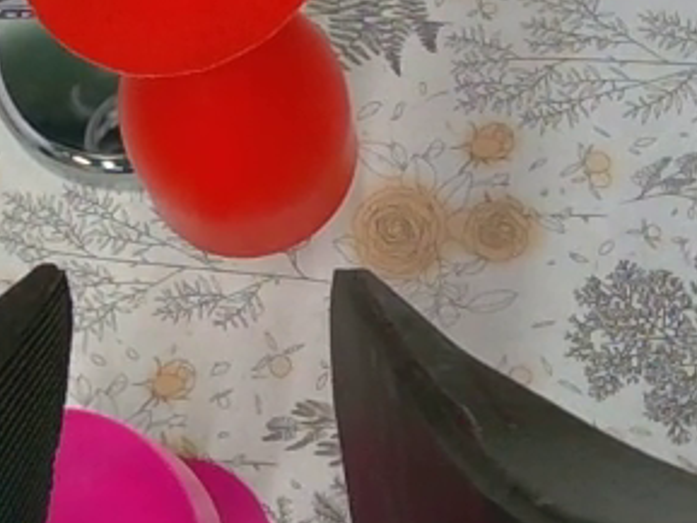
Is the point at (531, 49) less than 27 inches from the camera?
Yep

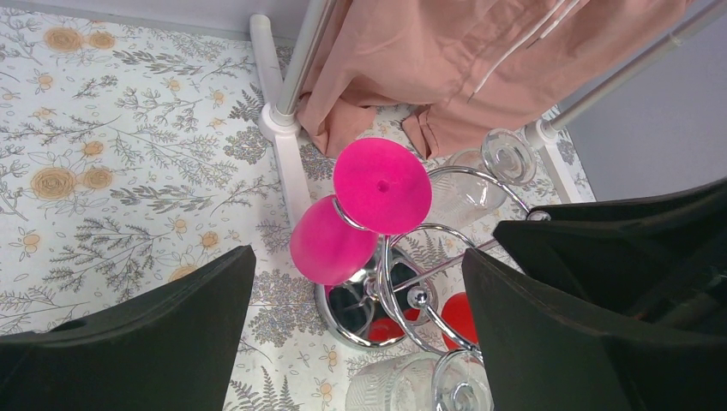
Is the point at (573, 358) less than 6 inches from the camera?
Yep

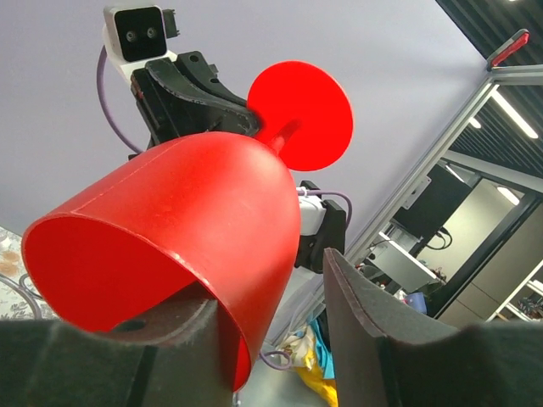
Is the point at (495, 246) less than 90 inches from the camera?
Nope

